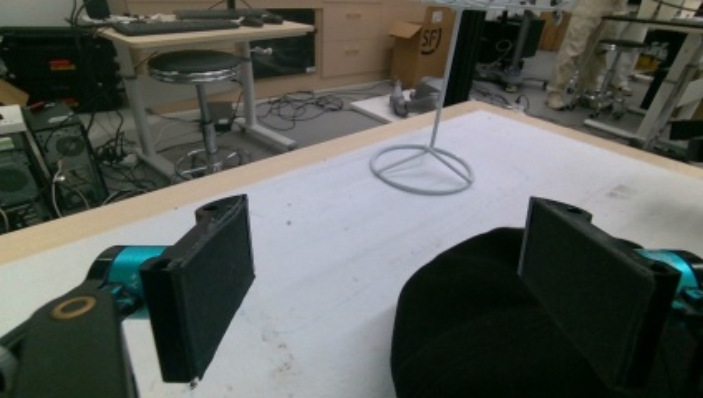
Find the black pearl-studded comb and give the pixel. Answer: I can't tell, because I don't see any black pearl-studded comb.
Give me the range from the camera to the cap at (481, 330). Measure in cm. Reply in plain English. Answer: The scene depth at the cap at (481, 330) is 18 cm.
